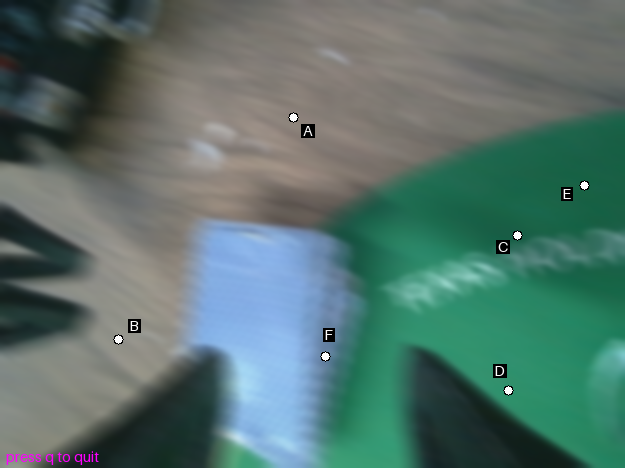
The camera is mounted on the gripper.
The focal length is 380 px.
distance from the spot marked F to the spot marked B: 16 cm
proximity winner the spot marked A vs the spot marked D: The spot marked D
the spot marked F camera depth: 15 cm
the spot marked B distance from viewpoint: 24 cm
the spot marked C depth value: 15 cm
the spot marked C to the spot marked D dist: 6 cm
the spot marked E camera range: 14 cm
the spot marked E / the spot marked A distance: 13 cm
